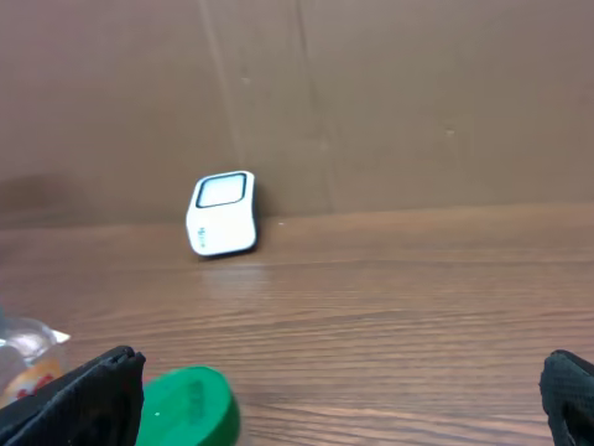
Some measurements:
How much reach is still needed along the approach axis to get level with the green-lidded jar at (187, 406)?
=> 9 centimeters
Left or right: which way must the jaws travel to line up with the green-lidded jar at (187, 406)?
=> Left
